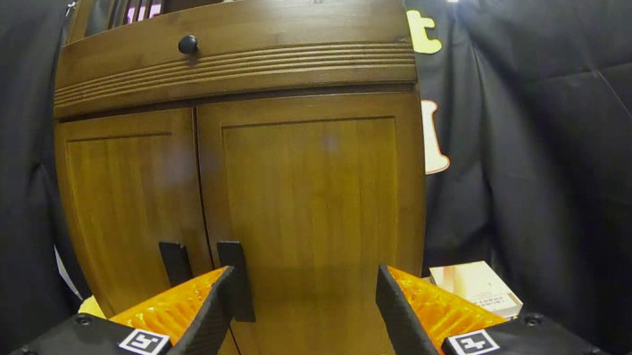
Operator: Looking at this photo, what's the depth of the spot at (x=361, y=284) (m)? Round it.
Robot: 0.36 metres
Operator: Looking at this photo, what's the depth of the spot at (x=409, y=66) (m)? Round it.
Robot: 0.31 metres
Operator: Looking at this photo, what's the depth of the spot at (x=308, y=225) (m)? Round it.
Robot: 0.34 metres
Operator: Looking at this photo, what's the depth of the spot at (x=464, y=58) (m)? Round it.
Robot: 1.00 metres
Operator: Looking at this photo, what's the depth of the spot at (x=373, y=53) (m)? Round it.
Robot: 0.31 metres
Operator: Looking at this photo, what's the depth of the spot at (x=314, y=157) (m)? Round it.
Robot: 0.32 metres
